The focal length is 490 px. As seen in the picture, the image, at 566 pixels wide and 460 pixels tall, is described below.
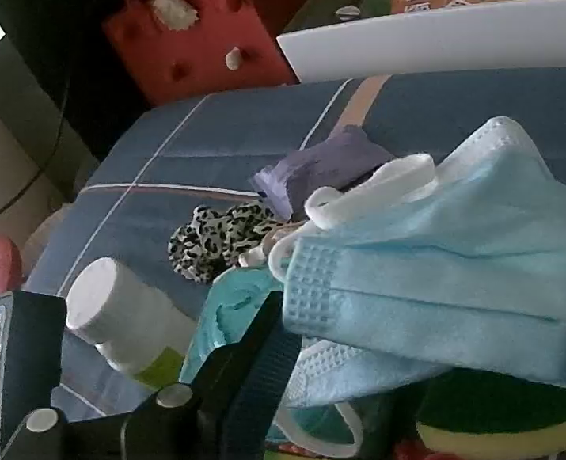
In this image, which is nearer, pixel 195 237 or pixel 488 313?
pixel 488 313

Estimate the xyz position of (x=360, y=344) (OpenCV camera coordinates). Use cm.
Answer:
(1.6, 2.5, 10.4)

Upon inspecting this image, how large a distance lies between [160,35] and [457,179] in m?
0.59

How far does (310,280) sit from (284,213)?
0.777 ft

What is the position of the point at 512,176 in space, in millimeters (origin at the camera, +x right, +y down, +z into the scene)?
(56, -13, 109)

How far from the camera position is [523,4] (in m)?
0.34

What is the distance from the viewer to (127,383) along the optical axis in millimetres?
352

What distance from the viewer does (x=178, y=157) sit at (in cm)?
50.7

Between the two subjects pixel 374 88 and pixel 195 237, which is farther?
pixel 374 88

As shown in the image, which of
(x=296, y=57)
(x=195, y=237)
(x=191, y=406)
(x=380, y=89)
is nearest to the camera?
(x=191, y=406)

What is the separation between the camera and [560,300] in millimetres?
91

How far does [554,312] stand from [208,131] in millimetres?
461

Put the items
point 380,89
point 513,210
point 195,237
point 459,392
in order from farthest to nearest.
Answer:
point 380,89
point 195,237
point 459,392
point 513,210

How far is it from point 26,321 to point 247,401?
126 millimetres

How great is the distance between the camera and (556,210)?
0.10 metres

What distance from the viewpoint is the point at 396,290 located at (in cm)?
10.4

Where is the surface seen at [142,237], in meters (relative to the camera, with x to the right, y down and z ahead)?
(-0.132, 0.010, 0.440)

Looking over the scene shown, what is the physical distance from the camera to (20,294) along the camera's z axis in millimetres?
174

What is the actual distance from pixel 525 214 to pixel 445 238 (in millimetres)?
20

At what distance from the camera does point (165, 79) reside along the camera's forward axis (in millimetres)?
667

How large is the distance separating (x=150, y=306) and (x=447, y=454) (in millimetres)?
180

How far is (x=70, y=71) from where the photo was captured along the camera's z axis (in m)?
0.65
